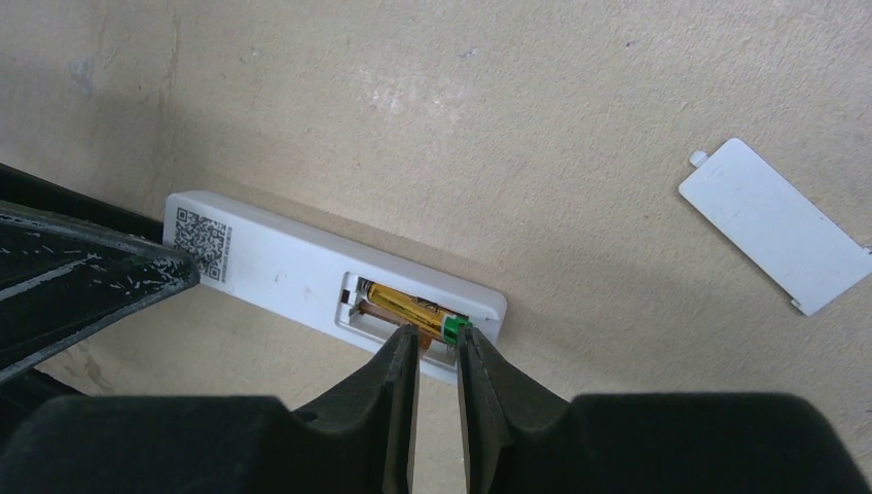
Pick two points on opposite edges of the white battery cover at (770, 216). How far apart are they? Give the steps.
Physical span ~ 6.3 cm
Opposite edges: (703, 151), (846, 290)
Span in the image = sqrt((846 - 703)**2 + (290 - 151)**2) = 199 px
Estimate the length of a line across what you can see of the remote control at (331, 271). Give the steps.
Physical span ~ 3.8 cm
Opposite edges: (312, 327), (343, 238)
Span in the image = sqrt((343 - 312)**2 + (327 - 238)**2) = 94 px
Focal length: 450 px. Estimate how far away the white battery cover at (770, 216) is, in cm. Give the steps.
Distance = focal length * physical span / span in the image = 450 * 6.3 / 199 = 14.2 cm
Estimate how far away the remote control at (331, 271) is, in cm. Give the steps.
Distance = focal length * physical span / span in the image = 450 * 3.8 / 94 = 18.2 cm
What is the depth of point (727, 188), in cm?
14.6
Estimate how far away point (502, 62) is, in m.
0.159
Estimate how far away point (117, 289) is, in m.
0.155
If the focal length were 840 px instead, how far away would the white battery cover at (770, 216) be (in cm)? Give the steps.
Distance = focal length * physical span / span in the image = 840 * 6.3 / 199 = 26.6 cm
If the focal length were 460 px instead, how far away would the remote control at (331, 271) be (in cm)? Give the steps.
Distance = focal length * physical span / span in the image = 460 * 3.8 / 94 = 18.6 cm
